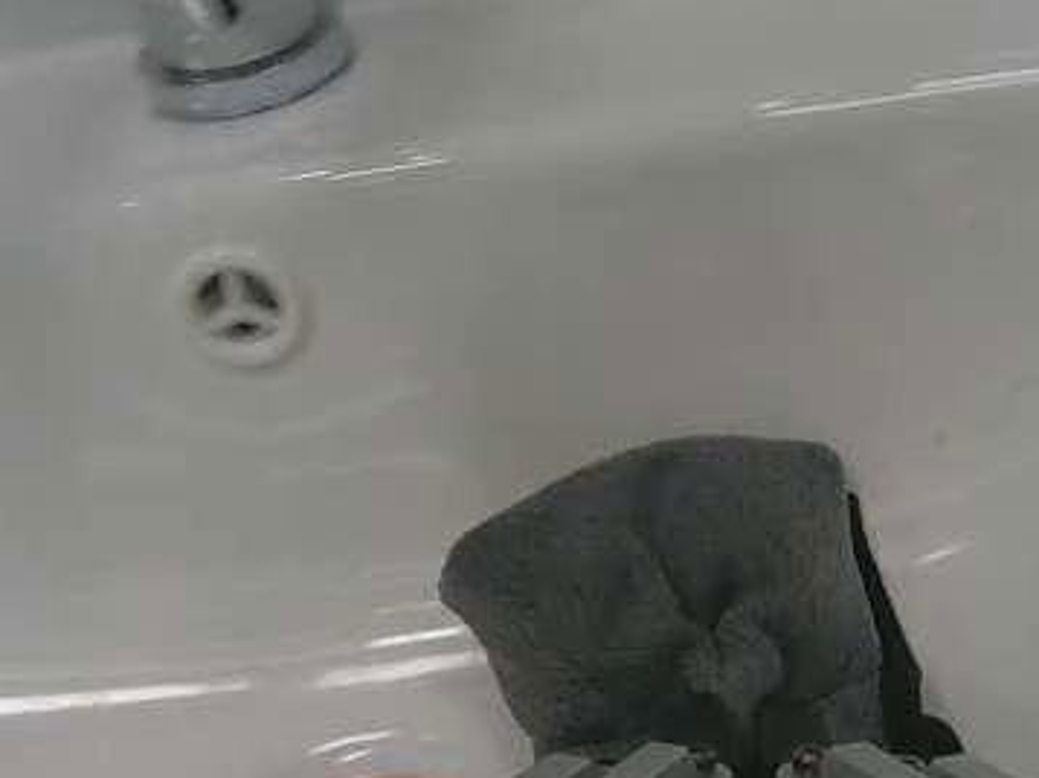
Now find how far the drain at pixel column 242, row 309 is from the small dark grey soft towel at pixel column 668, row 593. Answer: 10.9 centimetres
Jaw opening for the drain at pixel column 242, row 309? Answer: 2.6 centimetres
What's the depth of the small dark grey soft towel at pixel column 668, row 593 in this frame? Answer: 22.2 centimetres
Work out how far the drain at pixel column 242, row 309 is from the camera's viewpoint. Answer: 24.0 centimetres
